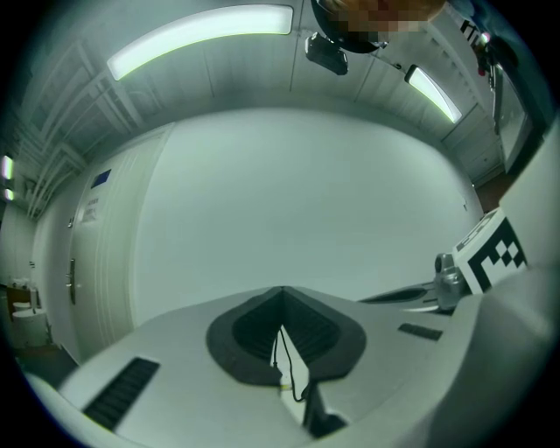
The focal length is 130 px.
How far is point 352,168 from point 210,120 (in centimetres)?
83.9

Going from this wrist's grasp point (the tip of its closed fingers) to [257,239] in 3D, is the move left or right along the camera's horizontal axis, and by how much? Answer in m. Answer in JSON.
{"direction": "left", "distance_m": 0.082}

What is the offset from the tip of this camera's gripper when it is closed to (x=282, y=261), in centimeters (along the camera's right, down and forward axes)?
(-0.3, 6.7, 29.6)

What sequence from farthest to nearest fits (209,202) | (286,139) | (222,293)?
(286,139), (209,202), (222,293)

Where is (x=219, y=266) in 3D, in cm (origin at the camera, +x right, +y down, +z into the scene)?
(-19.4, 13.7, 38.5)

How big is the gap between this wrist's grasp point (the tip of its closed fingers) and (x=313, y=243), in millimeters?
338

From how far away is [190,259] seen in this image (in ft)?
1.253

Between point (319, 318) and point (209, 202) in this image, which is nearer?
point (319, 318)

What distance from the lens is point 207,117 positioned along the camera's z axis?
2.049 ft

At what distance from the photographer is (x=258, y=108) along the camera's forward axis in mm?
678

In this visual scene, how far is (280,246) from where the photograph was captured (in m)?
0.420

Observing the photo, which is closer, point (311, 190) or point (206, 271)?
point (206, 271)

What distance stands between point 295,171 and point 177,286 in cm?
61.0

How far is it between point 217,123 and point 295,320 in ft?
2.954

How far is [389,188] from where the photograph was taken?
0.554m

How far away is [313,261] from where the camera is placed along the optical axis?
413 mm

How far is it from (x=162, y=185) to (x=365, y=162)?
99.0cm

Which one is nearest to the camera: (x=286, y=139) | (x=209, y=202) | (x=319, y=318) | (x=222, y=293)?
(x=319, y=318)

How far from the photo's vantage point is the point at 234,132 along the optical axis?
0.582 meters

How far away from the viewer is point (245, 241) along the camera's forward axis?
416 mm

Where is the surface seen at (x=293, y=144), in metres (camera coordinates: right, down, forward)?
(0.063, -0.375, 0.577)

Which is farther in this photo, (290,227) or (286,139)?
(286,139)

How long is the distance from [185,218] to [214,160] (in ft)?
0.913

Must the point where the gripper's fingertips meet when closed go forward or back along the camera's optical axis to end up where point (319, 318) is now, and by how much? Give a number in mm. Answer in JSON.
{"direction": "back", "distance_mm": 49}

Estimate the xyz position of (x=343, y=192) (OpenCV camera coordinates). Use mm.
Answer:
(261, -129, 511)

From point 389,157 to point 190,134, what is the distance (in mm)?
1195

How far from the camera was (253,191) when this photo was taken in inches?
18.77
